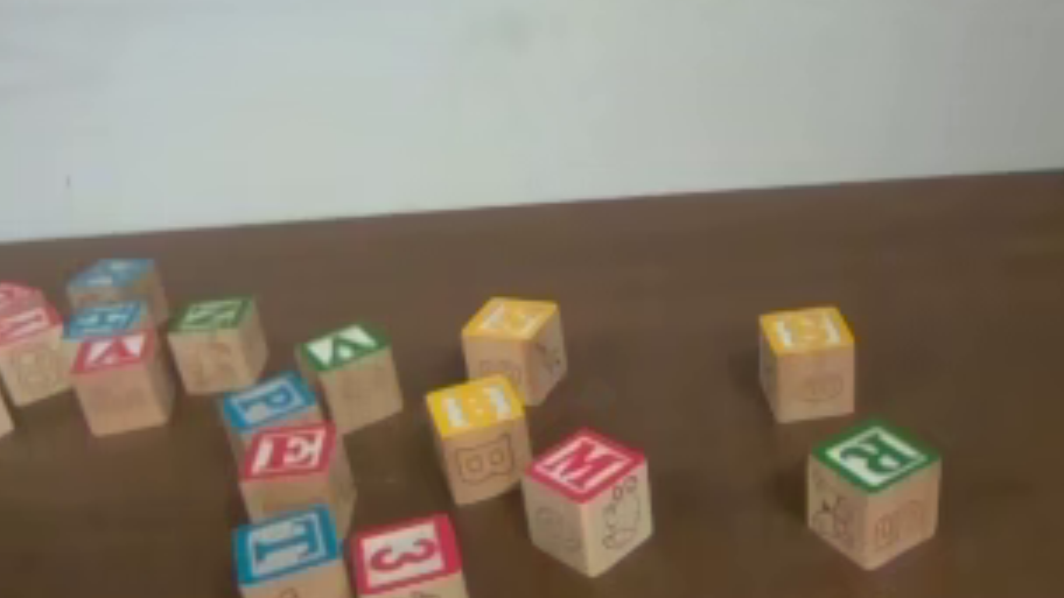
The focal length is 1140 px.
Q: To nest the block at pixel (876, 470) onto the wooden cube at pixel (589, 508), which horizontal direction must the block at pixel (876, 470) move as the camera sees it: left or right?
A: Left
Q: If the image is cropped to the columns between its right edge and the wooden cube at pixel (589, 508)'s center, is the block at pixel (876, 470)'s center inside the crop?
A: Yes
